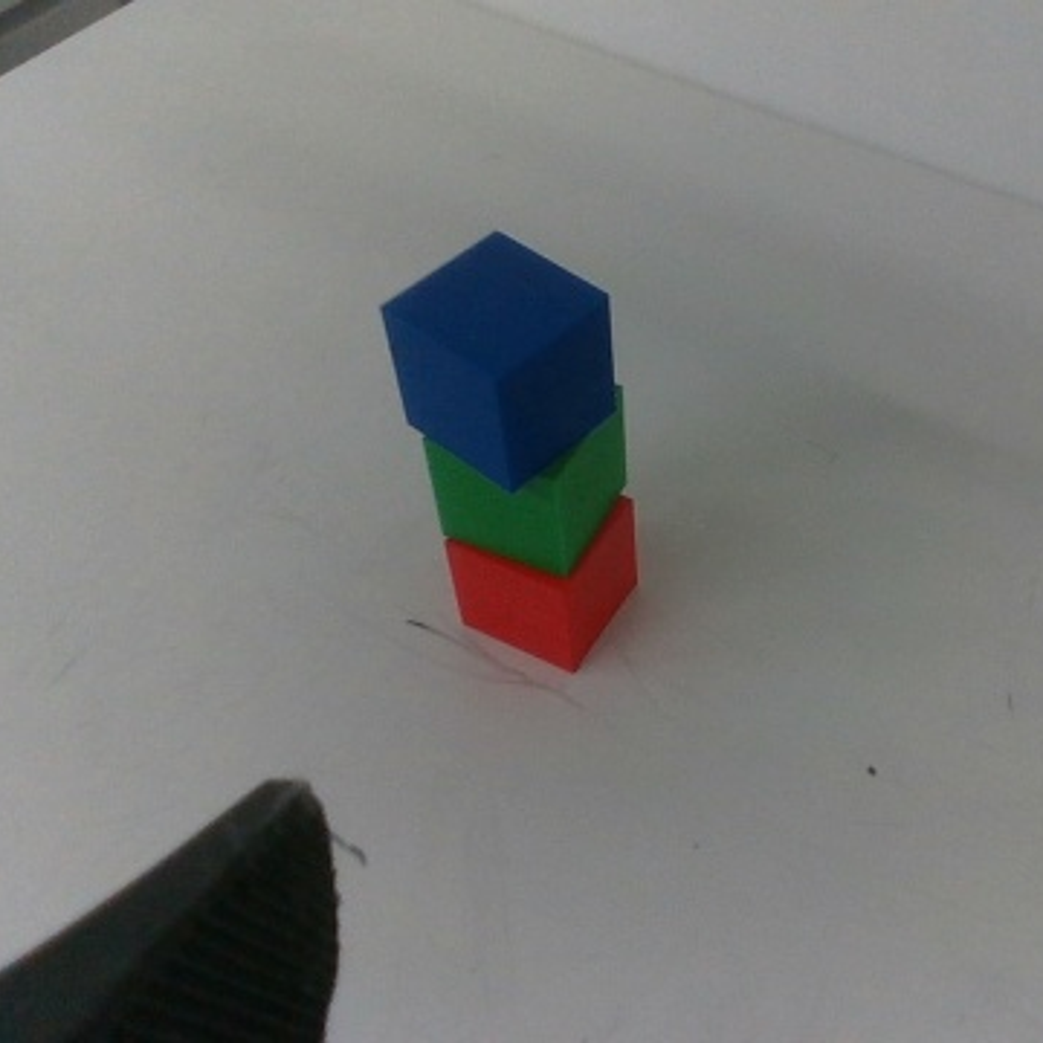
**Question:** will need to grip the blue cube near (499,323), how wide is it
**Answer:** 75 millimetres

